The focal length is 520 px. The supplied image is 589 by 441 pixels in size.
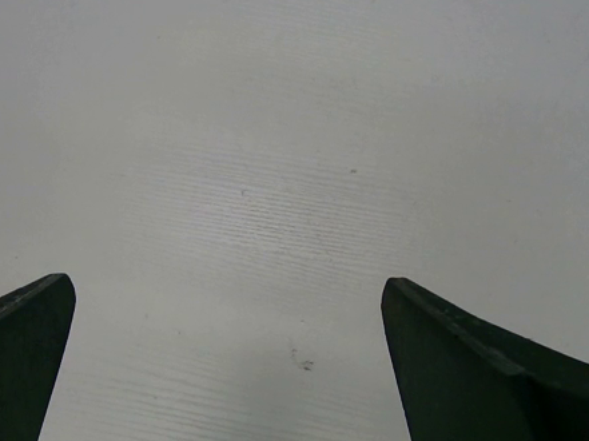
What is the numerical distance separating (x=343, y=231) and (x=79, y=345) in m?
0.19

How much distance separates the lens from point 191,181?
352 mm

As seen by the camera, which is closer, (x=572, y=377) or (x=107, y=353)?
(x=572, y=377)

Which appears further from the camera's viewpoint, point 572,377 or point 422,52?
point 422,52

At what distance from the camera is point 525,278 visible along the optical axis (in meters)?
0.35

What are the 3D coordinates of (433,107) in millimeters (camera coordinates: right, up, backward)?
(93, 76, -362)

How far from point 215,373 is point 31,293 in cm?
23.1

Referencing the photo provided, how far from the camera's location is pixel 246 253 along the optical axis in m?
0.35

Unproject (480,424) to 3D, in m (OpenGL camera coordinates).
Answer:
(0.032, -0.035, -0.092)

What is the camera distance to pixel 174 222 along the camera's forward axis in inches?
13.69

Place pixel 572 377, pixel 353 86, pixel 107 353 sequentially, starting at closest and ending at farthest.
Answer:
pixel 572 377
pixel 107 353
pixel 353 86

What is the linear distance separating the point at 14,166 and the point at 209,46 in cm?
16.2

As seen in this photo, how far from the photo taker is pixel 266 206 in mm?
350

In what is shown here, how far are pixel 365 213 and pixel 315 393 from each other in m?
0.12

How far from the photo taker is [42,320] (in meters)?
0.12

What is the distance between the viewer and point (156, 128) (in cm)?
35.6

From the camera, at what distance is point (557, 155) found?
0.36 meters

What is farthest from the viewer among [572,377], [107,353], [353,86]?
[353,86]

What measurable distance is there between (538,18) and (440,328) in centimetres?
33.6

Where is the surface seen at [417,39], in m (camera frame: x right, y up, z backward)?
(0.084, 0.124, -0.368)

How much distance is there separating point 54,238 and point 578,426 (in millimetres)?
343

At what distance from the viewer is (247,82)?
0.36 m
